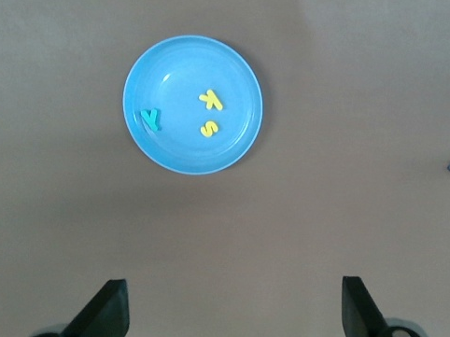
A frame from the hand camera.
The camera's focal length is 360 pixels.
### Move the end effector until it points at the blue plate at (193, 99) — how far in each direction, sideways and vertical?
In the wrist camera view, aligning the jaws with the blue plate at (193, 99) takes a move of 3.4 inches to the left and 4.0 inches up.

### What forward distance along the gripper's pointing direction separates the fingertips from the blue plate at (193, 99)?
Moving straight along its axis, the tool tip reaches the level of the blue plate at (193, 99) after 14.8 inches.

